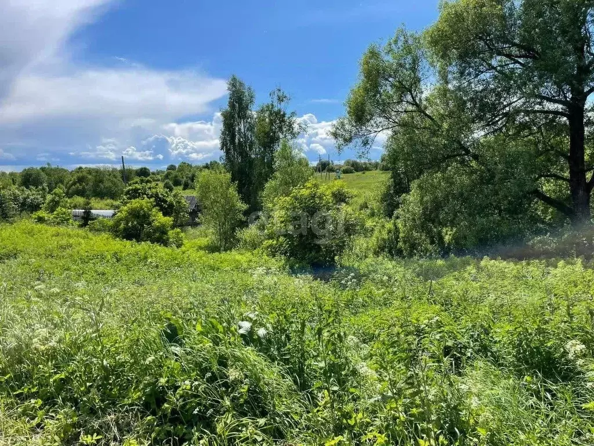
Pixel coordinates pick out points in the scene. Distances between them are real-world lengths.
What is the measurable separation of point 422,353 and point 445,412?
72 cm

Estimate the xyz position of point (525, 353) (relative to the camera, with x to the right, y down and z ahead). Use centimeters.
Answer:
(195, 111, 294)

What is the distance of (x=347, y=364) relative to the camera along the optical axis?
2766 millimetres

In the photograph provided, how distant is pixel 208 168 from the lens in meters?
27.1

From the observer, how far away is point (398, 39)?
1480 centimetres

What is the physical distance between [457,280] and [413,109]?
10794 mm

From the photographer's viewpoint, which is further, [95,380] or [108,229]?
[108,229]

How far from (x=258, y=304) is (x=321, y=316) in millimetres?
685

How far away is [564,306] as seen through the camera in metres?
3.43

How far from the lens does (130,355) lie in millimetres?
2938

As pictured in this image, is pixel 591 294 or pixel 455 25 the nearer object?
pixel 591 294

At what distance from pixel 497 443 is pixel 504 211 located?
37.4 feet

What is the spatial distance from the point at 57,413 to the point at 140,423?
0.78 m

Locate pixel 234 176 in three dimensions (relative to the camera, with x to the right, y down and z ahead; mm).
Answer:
(-5202, -3860, 28531)

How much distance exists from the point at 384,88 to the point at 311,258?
8.91m

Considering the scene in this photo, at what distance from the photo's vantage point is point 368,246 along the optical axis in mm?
16188

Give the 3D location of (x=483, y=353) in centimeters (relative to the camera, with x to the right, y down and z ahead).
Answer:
(172, 121, 318)

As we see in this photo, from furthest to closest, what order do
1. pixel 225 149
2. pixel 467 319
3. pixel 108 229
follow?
pixel 225 149, pixel 108 229, pixel 467 319

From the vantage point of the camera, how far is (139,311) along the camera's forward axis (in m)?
3.78

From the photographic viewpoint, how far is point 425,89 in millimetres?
14922

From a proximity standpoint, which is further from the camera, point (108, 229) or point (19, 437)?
point (108, 229)

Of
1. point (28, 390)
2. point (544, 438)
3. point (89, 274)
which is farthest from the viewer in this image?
point (89, 274)

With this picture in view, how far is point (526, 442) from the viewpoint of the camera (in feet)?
6.43
